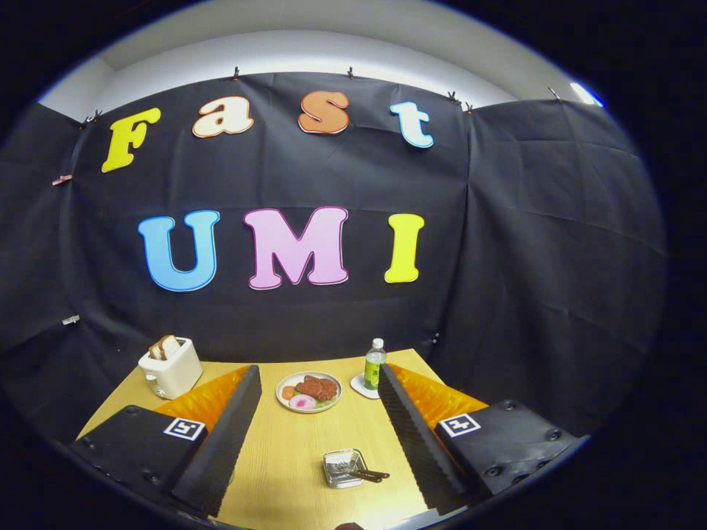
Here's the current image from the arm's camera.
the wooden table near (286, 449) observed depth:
39.5 cm
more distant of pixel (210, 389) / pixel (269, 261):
Pixel (269, 261)
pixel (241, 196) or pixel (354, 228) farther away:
Pixel (354, 228)
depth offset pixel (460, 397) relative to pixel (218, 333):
-66.4 cm
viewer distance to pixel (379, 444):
41.9 cm
